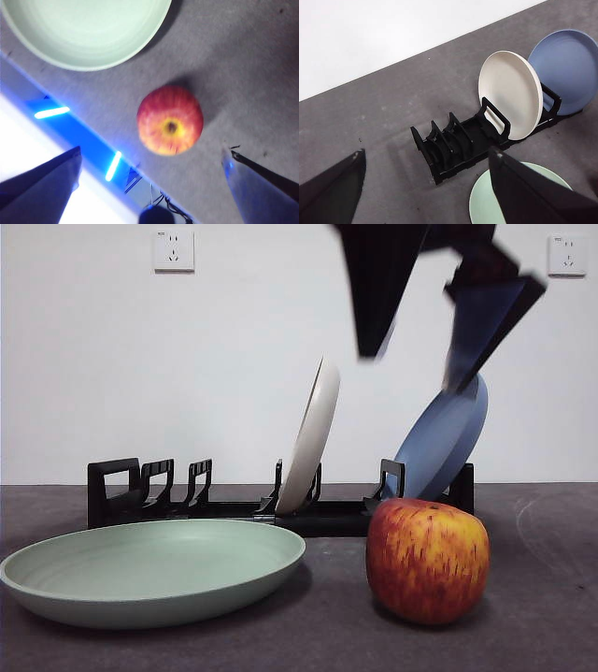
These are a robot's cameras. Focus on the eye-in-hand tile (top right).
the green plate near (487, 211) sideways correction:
11.7 centimeters right
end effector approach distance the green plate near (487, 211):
29.9 centimeters
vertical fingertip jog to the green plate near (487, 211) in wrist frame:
30.8 centimeters down
